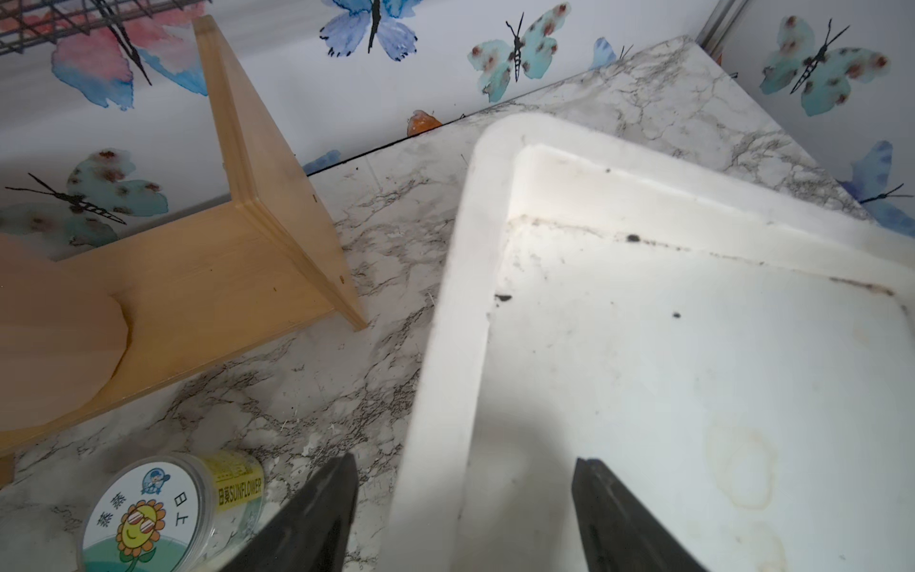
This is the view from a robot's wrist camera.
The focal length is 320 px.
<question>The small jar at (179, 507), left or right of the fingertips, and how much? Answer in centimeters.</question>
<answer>Left 19.8 centimeters.</answer>
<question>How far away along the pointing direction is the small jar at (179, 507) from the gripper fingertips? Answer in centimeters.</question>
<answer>7.4 centimeters.</answer>
